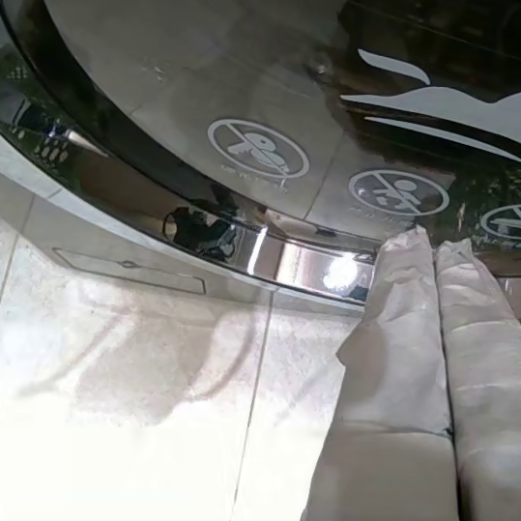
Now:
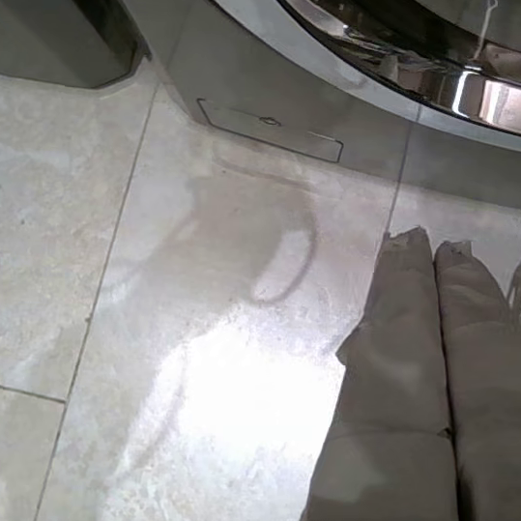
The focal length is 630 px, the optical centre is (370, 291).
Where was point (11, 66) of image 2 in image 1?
out of view
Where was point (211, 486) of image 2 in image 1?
out of view
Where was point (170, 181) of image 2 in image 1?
[35, 325]
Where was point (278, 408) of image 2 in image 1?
out of view
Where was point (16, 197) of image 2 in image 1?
out of view
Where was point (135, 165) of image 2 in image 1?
out of view
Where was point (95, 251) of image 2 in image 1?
out of view
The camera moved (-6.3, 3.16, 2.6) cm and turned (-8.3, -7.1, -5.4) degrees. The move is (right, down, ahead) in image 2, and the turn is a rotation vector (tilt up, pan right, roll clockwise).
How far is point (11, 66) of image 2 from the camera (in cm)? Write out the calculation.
Same point in image 1: out of view, so can't triangulate
Depth by eye ≈ 72.3 cm
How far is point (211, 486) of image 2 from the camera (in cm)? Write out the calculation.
Same point in image 1: out of view, so can't triangulate
Depth by eye ≈ 80.9 cm
